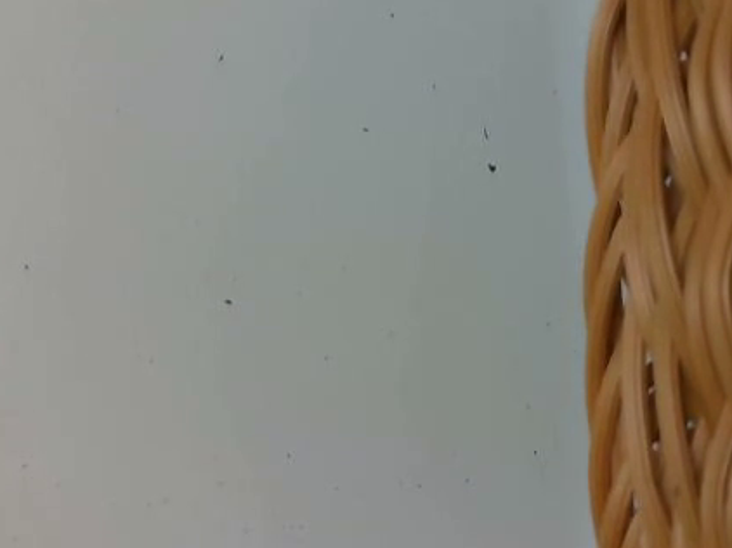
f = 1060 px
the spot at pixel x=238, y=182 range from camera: 290 mm
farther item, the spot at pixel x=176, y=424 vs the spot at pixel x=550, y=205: The spot at pixel x=550, y=205
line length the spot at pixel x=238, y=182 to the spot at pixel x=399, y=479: 92 mm
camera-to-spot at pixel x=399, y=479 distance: 287 mm
